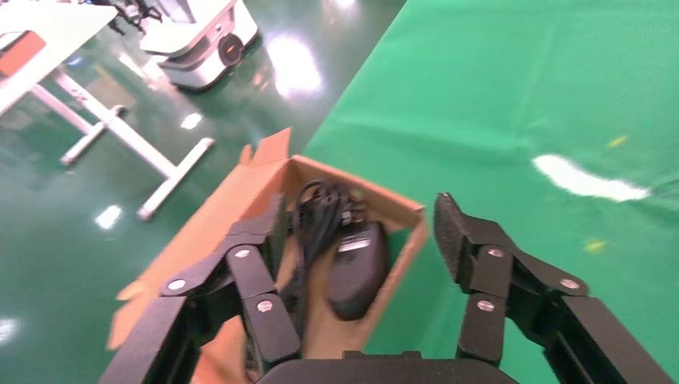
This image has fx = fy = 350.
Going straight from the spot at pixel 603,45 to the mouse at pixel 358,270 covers 41cm.
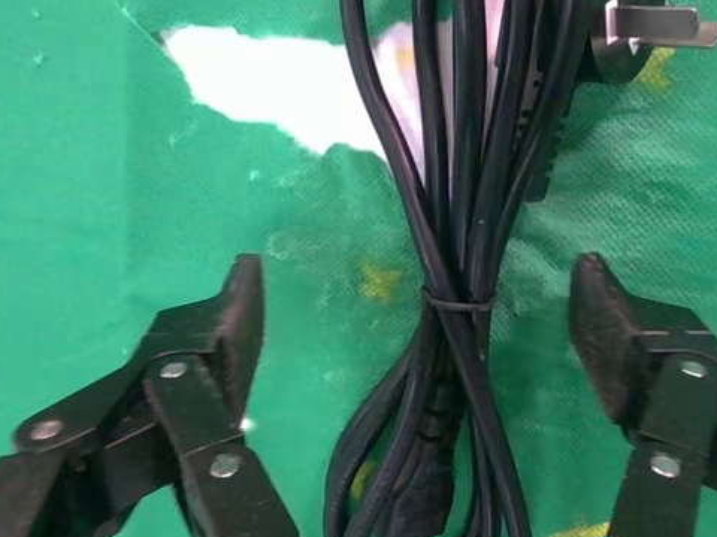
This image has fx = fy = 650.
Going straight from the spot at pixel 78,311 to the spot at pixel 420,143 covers 14cm.
